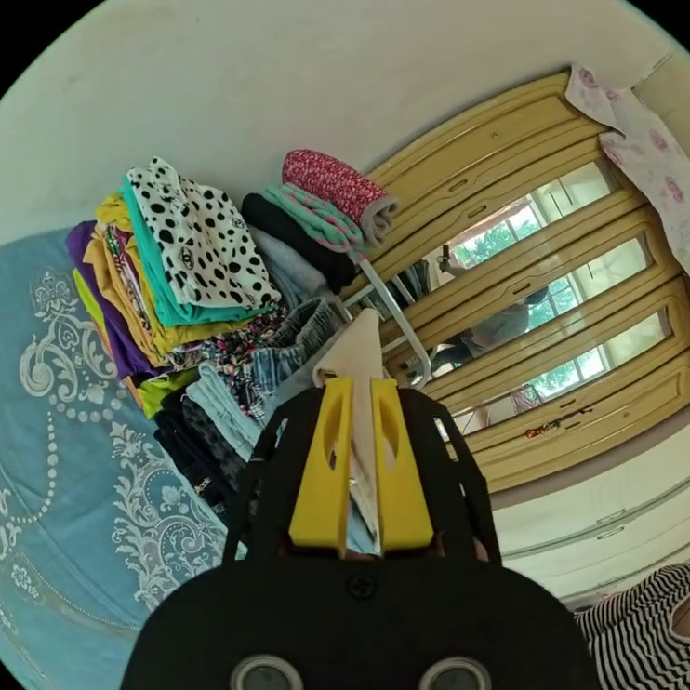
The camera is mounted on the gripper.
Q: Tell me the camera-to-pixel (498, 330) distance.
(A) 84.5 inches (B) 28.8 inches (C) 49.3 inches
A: C
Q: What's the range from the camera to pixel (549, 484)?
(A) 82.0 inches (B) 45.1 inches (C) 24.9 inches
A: B
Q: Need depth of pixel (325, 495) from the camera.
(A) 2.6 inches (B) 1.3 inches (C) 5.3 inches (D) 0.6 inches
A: A
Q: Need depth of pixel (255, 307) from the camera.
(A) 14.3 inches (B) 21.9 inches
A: B
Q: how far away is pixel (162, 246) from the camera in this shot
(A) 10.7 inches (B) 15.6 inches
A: B
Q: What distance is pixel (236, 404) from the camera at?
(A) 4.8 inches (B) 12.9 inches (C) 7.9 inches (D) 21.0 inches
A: B
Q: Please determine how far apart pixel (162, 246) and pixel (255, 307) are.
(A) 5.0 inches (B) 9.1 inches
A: B
